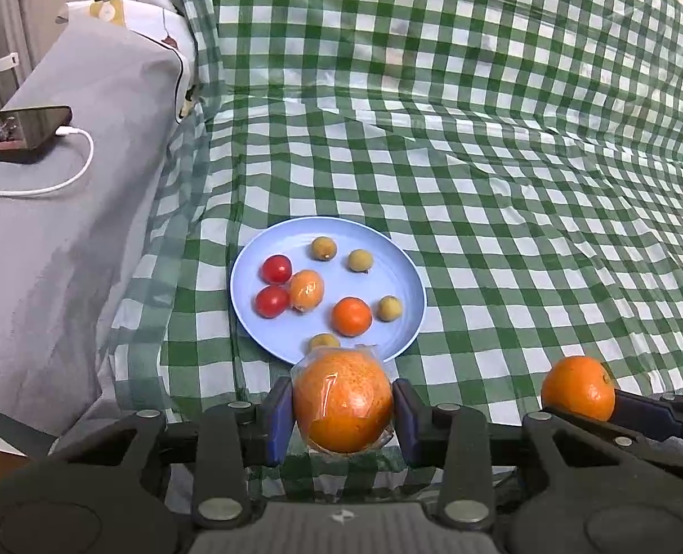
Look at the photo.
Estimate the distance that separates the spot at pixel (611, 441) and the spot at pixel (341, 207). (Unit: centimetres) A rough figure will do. The 3D distance between the spot at pixel (611, 441) and the spot at pixel (341, 207) comes to 47 centimeters.
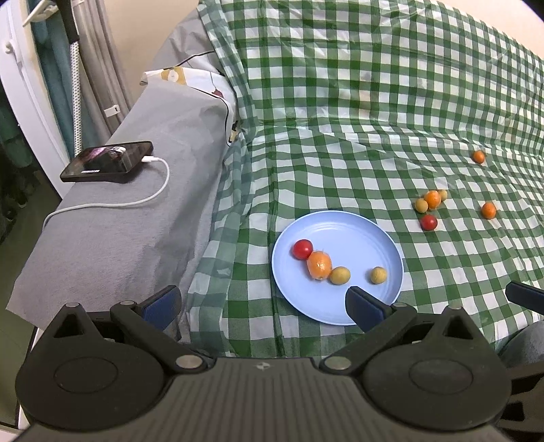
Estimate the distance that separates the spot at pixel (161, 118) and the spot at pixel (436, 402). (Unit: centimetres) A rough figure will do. The 3D distance between the spot at pixel (161, 118) and the spot at pixel (436, 402) comes to 48 centimeters.
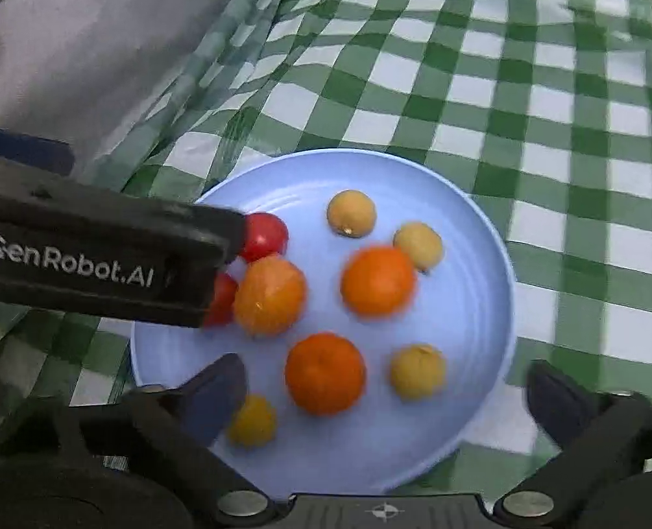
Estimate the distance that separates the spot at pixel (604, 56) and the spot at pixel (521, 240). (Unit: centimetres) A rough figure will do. The 3D distance between the spot at pixel (604, 56) and the spot at pixel (521, 240) comes to 20 centimeters.
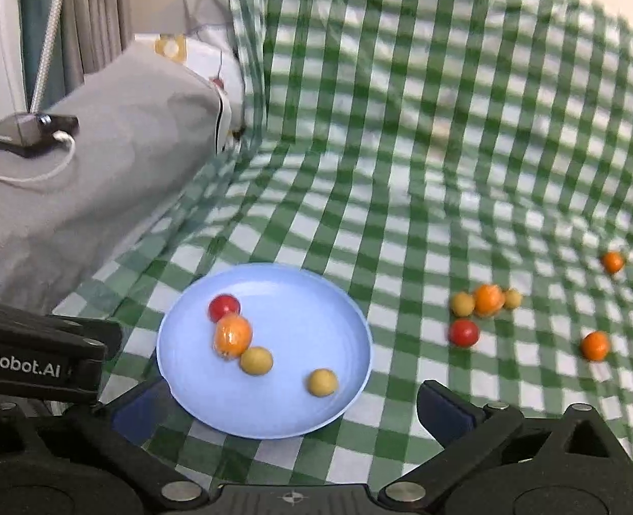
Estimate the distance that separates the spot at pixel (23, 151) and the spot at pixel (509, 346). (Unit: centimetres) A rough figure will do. The 3D distance between the spot at pixel (23, 151) and the spot at pixel (509, 346) comes to 57 centimeters.
